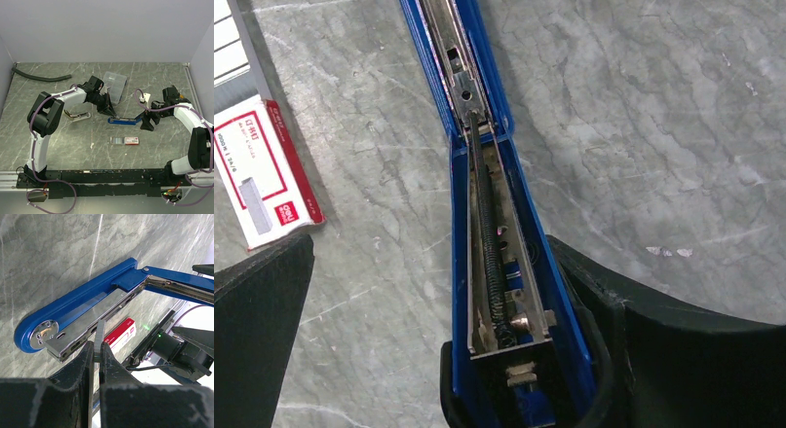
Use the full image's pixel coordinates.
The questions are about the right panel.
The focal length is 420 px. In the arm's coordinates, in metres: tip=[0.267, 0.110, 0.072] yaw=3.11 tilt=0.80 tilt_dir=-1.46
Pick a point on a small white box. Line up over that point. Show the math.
Small white box: pixel (261, 169)
Where the gripper would land: (446, 219)
Error right in the image ≈ -0.089 m
Error up in the image ≈ 0.025 m
Image right, in the arm's axes = (cos(yaw), sin(yaw)) = (cos(3.11), sin(3.11)) = (-1.000, 0.032)
Image up, in the arm's axes = (-sin(yaw), cos(yaw)) = (-0.032, -1.000)
Move = error right × image right + error up × image up = -0.089 × (-1.000, 0.032) + 0.025 × (-0.032, -1.000) = (0.088, -0.028) m
Target = tip + move = (0.267, 0.110) + (0.088, -0.028) = (0.355, 0.082) m
Length of the move = √(0.088² + (-0.028)²) = 0.092 m
Lined up before moving (within 0.02 m)? 0.092 ≥ 0.02, so no
